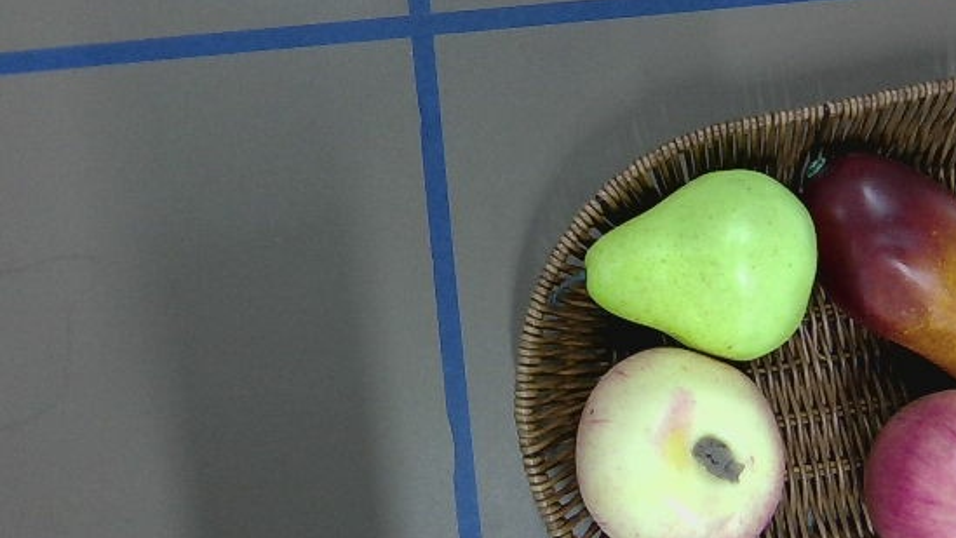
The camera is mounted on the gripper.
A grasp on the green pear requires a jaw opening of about seven centimetres.
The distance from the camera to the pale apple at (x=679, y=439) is thirty centimetres.
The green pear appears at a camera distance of thirty-one centimetres.
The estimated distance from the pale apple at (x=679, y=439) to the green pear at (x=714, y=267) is seven centimetres.
